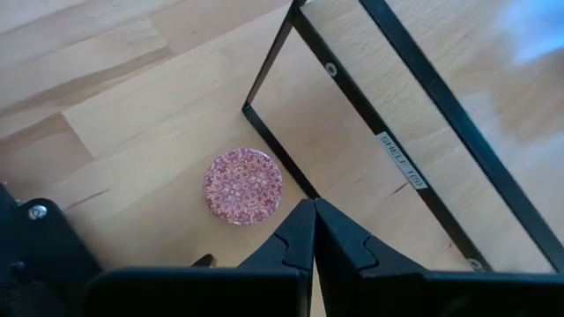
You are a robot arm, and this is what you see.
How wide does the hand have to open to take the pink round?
6.0 cm
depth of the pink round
22.3 cm
